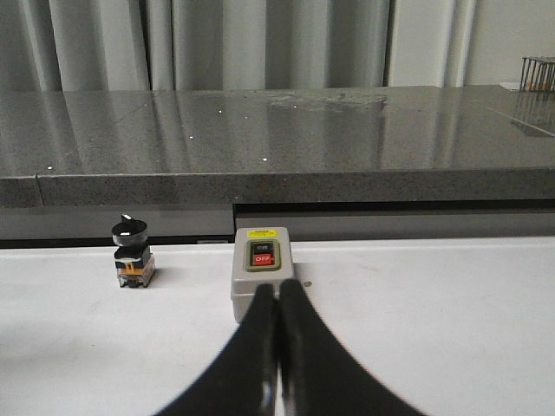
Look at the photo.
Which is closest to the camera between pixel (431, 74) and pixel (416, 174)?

Pixel (416, 174)

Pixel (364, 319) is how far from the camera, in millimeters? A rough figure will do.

~403 mm

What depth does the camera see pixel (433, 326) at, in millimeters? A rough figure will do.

~394 mm

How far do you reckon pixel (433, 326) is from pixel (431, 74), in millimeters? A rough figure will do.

~816 mm

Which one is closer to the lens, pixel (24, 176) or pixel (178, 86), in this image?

Pixel (24, 176)

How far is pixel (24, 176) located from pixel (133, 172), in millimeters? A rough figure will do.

~122 mm

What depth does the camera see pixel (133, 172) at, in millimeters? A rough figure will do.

~503 mm

